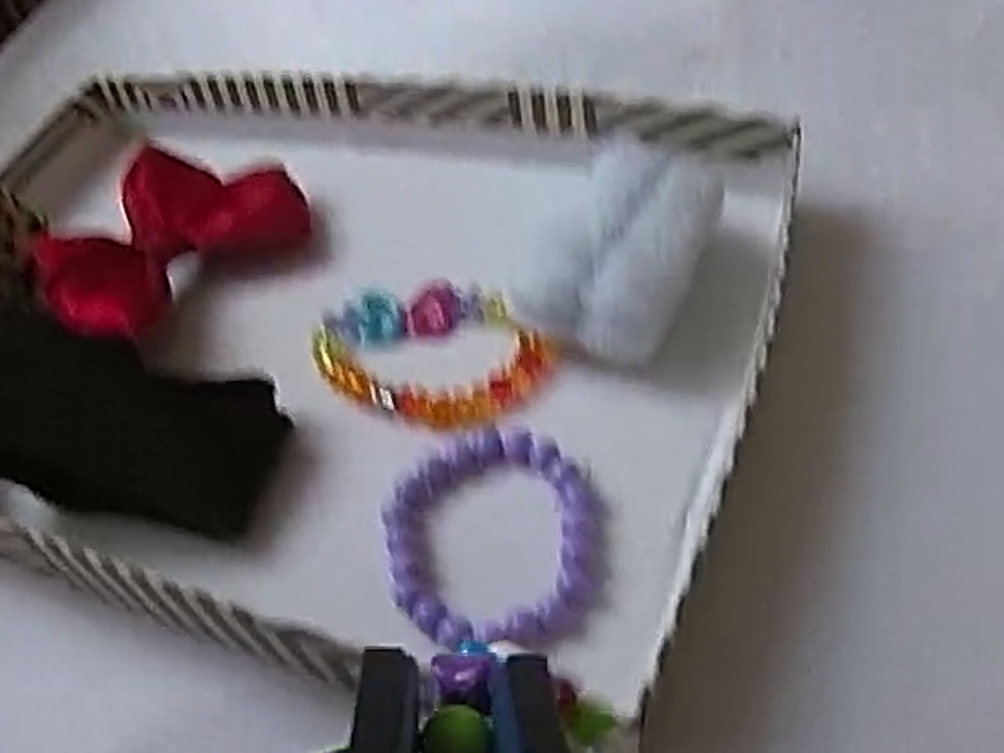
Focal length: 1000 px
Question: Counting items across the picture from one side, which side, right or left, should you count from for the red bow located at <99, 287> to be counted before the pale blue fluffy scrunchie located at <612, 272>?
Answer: Left.

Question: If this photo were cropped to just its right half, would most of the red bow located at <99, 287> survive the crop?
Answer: No.

